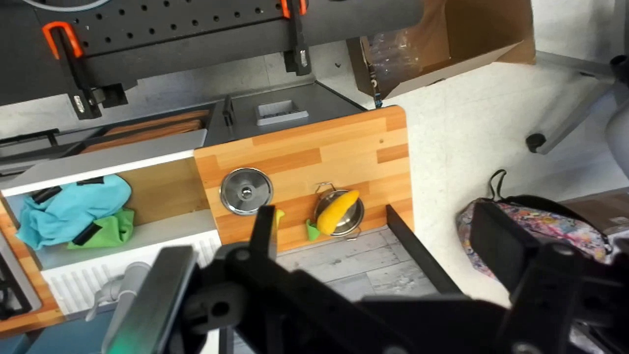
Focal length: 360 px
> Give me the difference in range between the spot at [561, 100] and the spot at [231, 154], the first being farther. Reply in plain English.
Relative to the spot at [231, 154], the spot at [561, 100] is further back by 684 millimetres.
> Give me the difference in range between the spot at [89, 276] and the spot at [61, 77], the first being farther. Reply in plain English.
Relative to the spot at [61, 77], the spot at [89, 276] is further back by 261 millimetres.
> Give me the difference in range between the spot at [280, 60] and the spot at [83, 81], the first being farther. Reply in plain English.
Relative to the spot at [83, 81], the spot at [280, 60] is further back by 718 millimetres.
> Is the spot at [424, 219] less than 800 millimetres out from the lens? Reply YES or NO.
NO
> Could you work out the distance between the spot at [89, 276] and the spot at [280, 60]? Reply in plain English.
Going straight from the spot at [89, 276] to the spot at [280, 60] covers 763 millimetres.
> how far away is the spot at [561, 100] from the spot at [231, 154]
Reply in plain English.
The 3D distance between the spot at [231, 154] and the spot at [561, 100] comes to 1266 millimetres.
